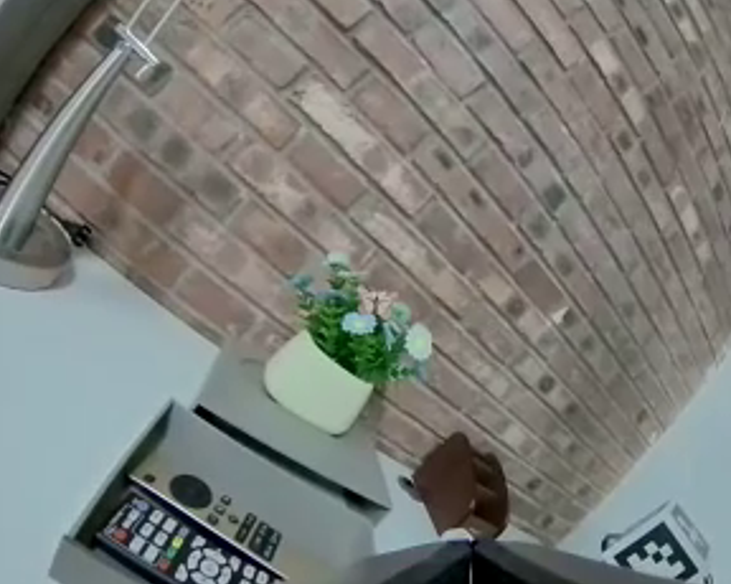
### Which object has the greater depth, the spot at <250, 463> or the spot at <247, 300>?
The spot at <247, 300>

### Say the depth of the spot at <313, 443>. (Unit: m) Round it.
0.41 meters

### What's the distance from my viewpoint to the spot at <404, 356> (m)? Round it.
0.45 meters

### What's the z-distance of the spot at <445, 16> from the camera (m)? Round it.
0.50 meters

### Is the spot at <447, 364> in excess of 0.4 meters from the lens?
Yes

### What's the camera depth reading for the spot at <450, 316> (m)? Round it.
0.60 meters

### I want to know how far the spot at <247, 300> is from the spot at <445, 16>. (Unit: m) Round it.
0.49 meters

